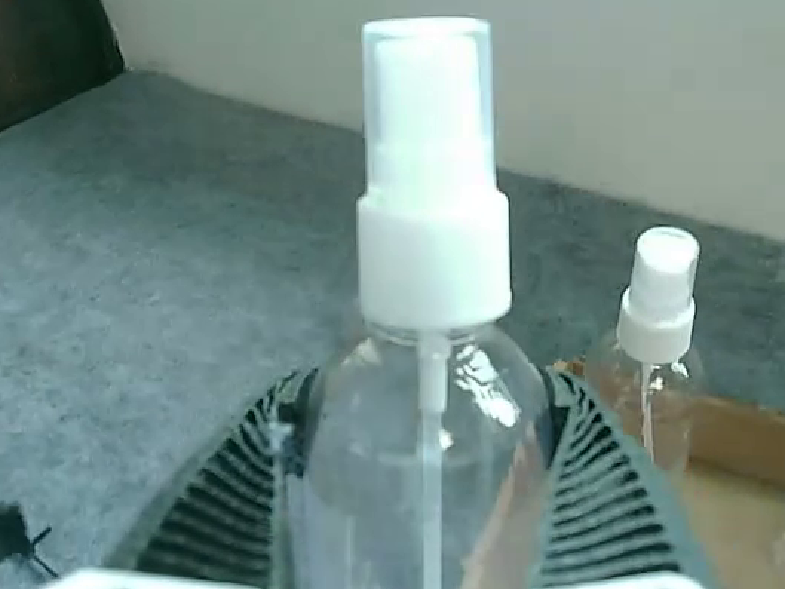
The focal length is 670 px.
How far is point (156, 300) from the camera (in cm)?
40.1
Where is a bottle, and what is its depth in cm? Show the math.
Pixel: (646, 368)
Opposite edges: (589, 352), (696, 352)
Size in pixels = 696 − 589 = 107 px
True size ≈ 3.5 cm
Depth = focal length × true size / size in pixels = 670 × 3.5 / 107 = 21.9 cm
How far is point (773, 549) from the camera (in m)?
0.262
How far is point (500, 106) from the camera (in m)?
0.457
